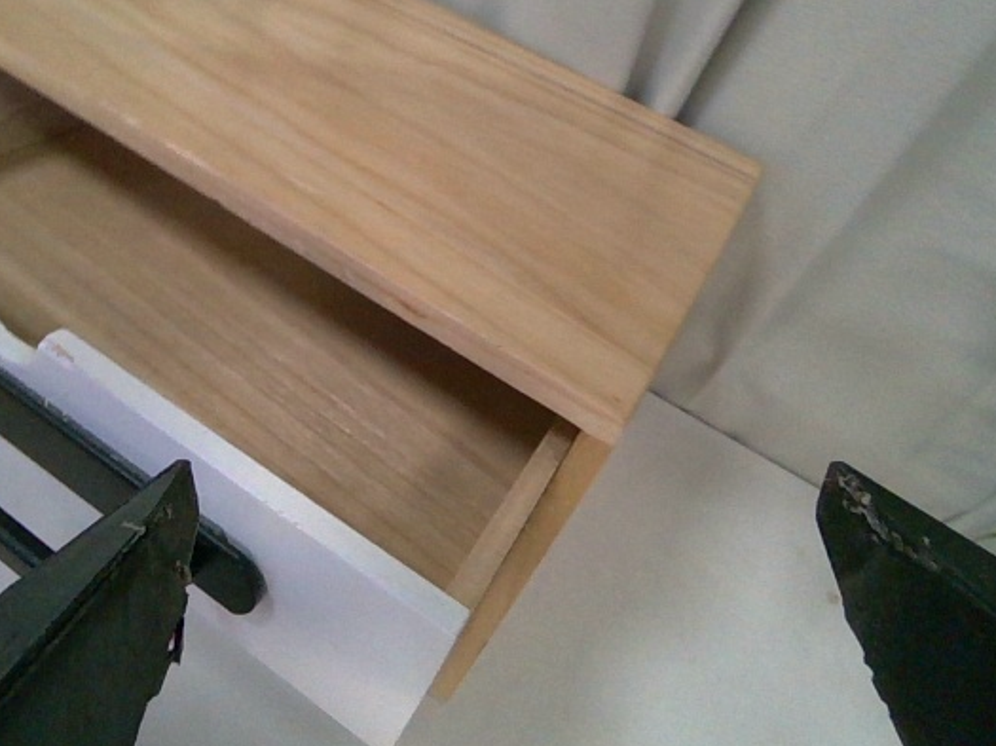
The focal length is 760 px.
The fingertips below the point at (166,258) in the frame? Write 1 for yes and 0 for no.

1

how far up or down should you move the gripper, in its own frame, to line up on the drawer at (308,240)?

down by 4.1 cm

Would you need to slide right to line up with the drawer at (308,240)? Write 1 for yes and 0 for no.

0

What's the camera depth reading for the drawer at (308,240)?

26.4 cm

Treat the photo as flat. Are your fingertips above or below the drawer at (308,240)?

below

